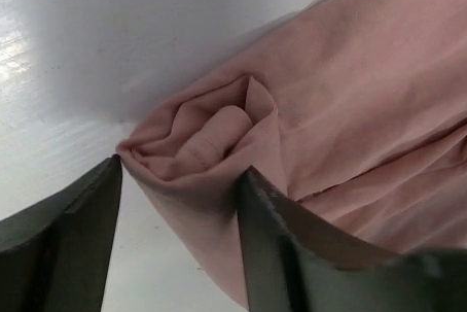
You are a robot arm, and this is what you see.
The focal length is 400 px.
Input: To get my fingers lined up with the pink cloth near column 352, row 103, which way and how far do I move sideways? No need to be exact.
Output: My estimate is 0.08 metres to the right.
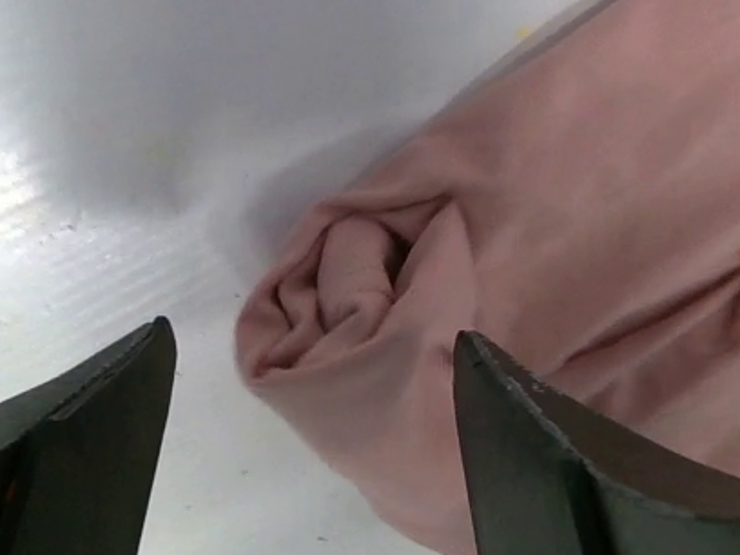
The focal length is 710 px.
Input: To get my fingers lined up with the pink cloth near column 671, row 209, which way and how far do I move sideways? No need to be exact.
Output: My estimate is 0.10 metres to the right.
